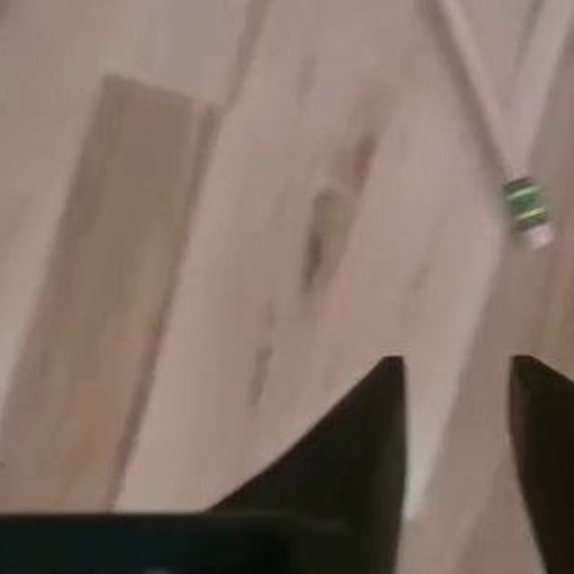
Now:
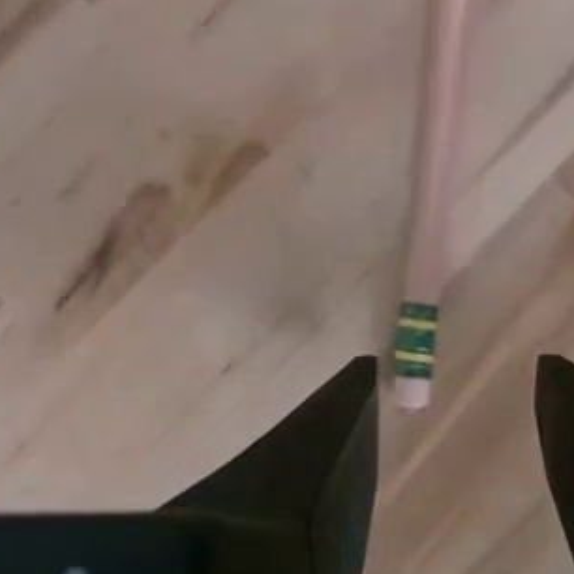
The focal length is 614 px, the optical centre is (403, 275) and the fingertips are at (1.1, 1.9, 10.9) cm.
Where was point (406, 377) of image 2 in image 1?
[528, 229]
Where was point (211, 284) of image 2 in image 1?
[384, 237]
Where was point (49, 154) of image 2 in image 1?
[256, 208]
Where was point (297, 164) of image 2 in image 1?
[398, 138]
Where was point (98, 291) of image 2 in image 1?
[322, 273]
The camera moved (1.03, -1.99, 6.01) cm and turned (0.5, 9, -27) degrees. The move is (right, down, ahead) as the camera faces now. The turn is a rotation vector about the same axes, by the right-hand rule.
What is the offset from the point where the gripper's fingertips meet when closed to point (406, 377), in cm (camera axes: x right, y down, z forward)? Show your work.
In image 1: (528, 229)
Lens distortion: small
Corrected for the turn = (528, 229) rotated by (-0.5, -9, 27) degrees = (439, 274)
Parallax in y = 274 − 377 = -103 px
Pixels from centre = 274 − 275 = -1 px
Depth = (focal length × move down − pixels from centre × move ahead) ÷ parallax = (614 × (-1.99) − (-1) × 6.01) ÷ (-103) = (-1221.86 − (-6.01)) ÷ (-103) = -1215.85 ÷ (-103) = 11.8 cm
Right of the camera = (x − centre x) × depth ÷ focal length = (406 − 403) × 11.8 ÷ 614 = 0.1 cm
Down from the camera = (y − centre y) × depth ÷ focal length = (377 − 275) × 11.8 ÷ 614 = 2.0 cm
Offset = (right, down, depth) − fingertips = (0.1, 2.0, 11.8) − (1.1, 1.9, 10.9) = (-1.0, 0.1, 0.9) cm
Is that point where the fingertips would close? maybe
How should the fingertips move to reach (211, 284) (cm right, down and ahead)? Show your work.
In image 1: (384, 237)
Lens distortion: small
Corrected for the turn = (384, 237) rotated by (-0.5, -9, 27) degrees = (308, 215)
Parallax in x = 308 − 211 = 97 px
Pixels from centre = 308 − 403 = -95 px
Depth = (focal length × move right − pixels from centre × move ahead) ÷ parallax = (614 × 1.03 − (-95) × 6.01) ÷ 97 = (632.42 − (-570.95)) ÷ 97 = 1203.37 ÷ 97 = 12.4 cm
Right of the camera = (x − centre x) × depth ÷ focal length = (211 − 403) × 12.4 ÷ 614 = -3.9 cm
Down from the camera = (y − centre y) × depth ÷ focal length = (284 − 275) × 12.4 ÷ 614 = 0.2 cm
Offset = (right, down, depth) − fingertips = (-3.9, 0.2, 12.4) − (1.1, 1.9, 10.9) = (-5.0, -1.7, 1.5) cm
Is that point where the fingertips would close? no
